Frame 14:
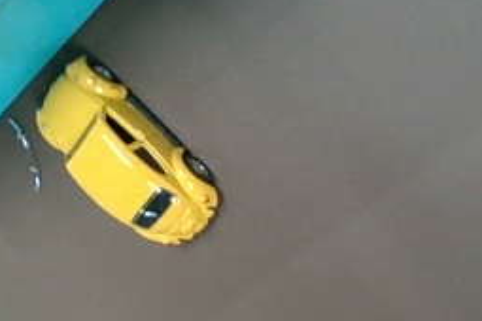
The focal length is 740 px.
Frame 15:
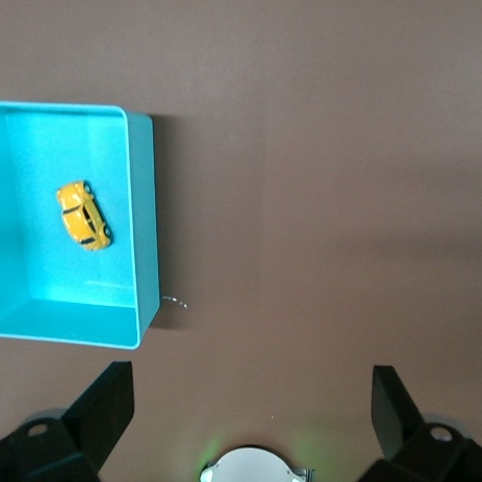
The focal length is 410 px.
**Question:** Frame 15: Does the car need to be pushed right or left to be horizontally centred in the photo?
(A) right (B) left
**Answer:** A

